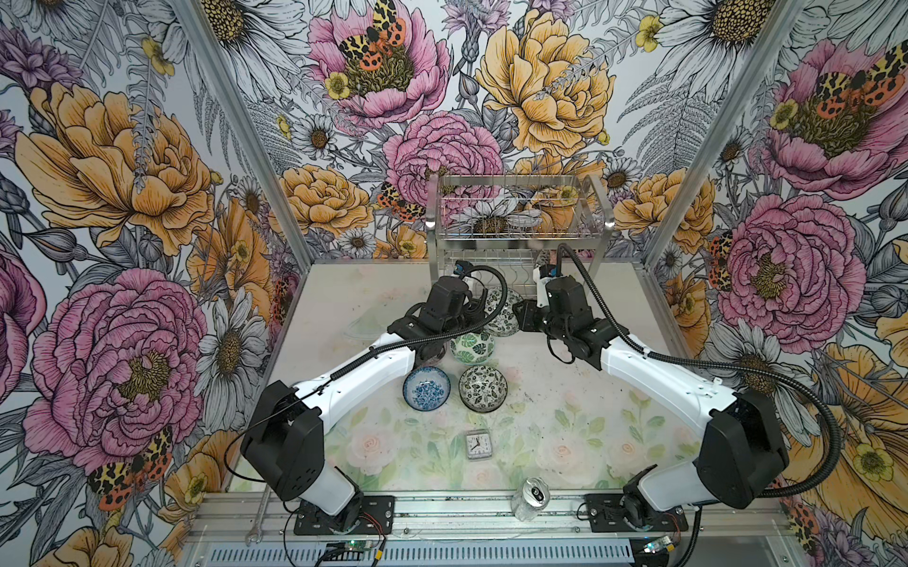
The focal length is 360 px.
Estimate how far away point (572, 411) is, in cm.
90.3
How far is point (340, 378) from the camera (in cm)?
48.6
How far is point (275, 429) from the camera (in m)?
0.471
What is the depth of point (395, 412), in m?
0.896
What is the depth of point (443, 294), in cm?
61.0
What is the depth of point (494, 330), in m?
0.844
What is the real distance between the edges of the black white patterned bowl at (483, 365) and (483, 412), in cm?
11.4
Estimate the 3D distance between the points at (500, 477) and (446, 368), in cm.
30.0
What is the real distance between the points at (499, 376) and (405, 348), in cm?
39.0
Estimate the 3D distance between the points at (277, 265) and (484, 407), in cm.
73.7
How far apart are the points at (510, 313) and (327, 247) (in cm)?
70.7
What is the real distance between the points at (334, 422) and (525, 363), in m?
0.617
